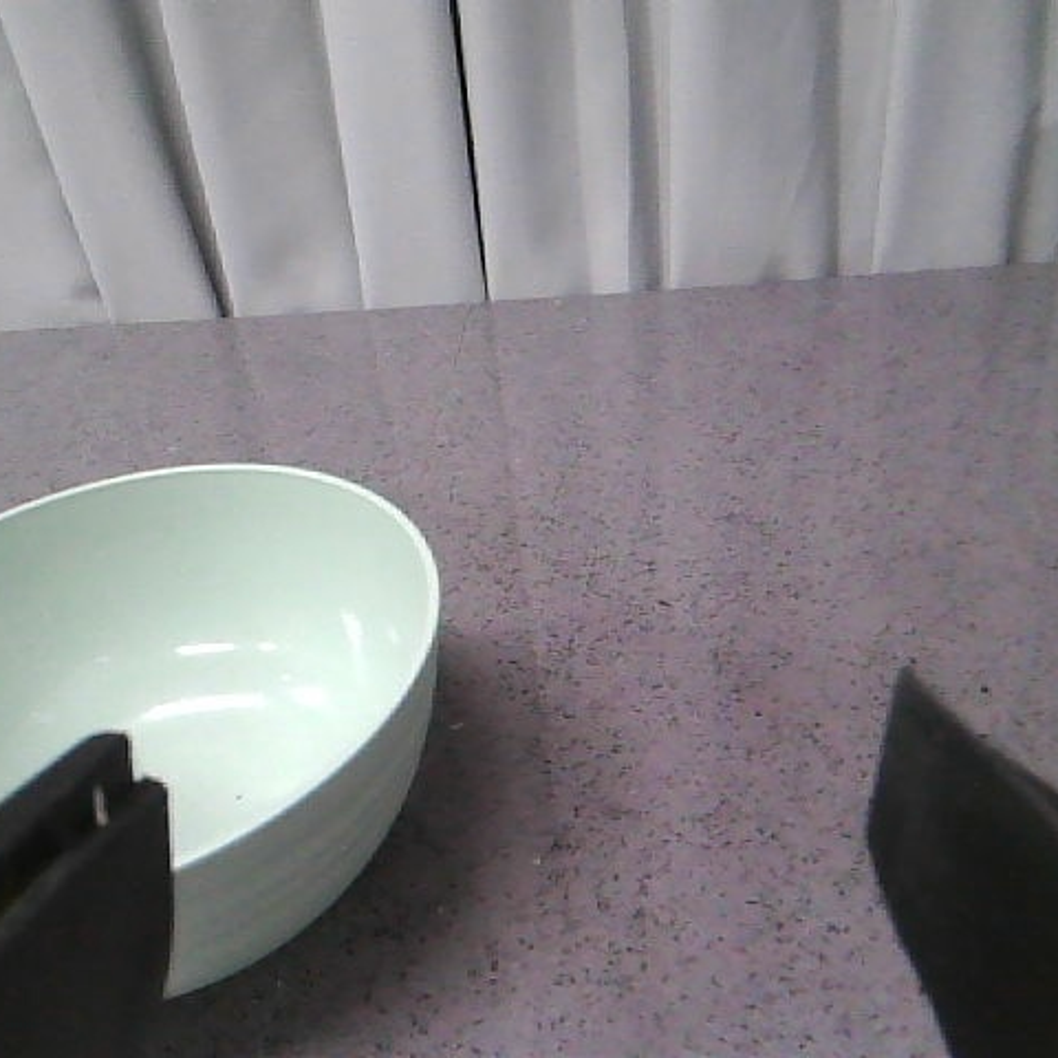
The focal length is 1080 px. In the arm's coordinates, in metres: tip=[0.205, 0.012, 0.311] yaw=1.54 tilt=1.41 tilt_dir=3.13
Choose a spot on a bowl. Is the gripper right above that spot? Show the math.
Bowl: at (225, 616)
Where the gripper would land: below the picture
Gap right in the picture ≈ -0.127 m
Gap up in the picture ≈ 0.257 m
Picture right, in the arm's axes = (cos(yaw), sin(yaw)) = (cos(1.54), sin(1.54)) = (0.031, 1.000)
Picture up, in the arm's axes = (-sin(yaw), cos(yaw)) = (-1.000, 0.031)
Move = gap right · picture right + gap up · picture up = -0.127 · (0.031, 1.000) + 0.257 · (-1.000, 0.031) = (-0.261, -0.119) m
Target = tip + move = (0.205, 0.012) + (-0.261, -0.119) = (-0.056, -0.107) m
Length of the move = √((-0.261)² + (-0.119)²) = 0.287 m
Lined up (within 0.02 m)? 0.287 ≥ 0.02, so no
